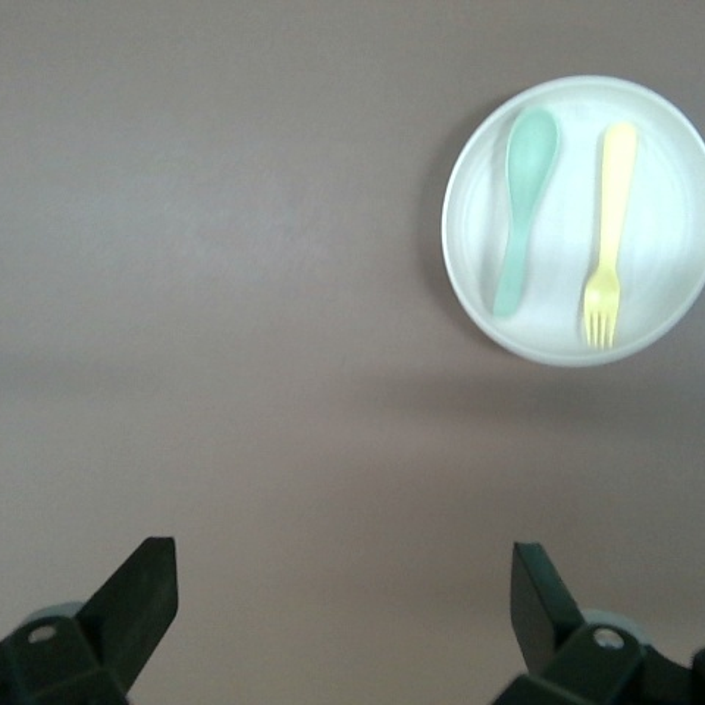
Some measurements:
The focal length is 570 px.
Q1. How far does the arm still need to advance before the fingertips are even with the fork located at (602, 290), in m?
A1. Along where the gripper points, the separation between its tips and the fork located at (602, 290) is 0.275 m.

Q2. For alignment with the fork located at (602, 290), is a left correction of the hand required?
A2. No.

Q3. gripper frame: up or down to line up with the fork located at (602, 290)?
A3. In the end effector's frame, pointing straight at the fork located at (602, 290) requires the gripper to move up.

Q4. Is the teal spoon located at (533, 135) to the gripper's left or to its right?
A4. In the photo, the teal spoon located at (533, 135) is found to the right of the gripper.

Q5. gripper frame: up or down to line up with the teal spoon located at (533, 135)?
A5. In the tool frame, pointing straight at the teal spoon located at (533, 135) requires the gripper to move up.

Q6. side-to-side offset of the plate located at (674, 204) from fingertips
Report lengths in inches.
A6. The lateral shift required before the jaws line up with the plate located at (674, 204) is 9.1 in right.

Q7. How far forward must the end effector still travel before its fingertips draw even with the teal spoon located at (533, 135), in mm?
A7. Depth-wise, along the approach, the teal spoon located at (533, 135) lies in front of the fingers by 258 mm.

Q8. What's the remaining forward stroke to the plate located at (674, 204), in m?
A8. Only counting the approach direction, the plate located at (674, 204) is forward of the fingertip plane by 0.274 m.

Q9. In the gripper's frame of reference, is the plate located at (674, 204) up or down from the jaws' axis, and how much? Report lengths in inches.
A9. The TCP, moving up or down in the tool frame to center on the plate located at (674, 204), needs to go 6.1 in up.

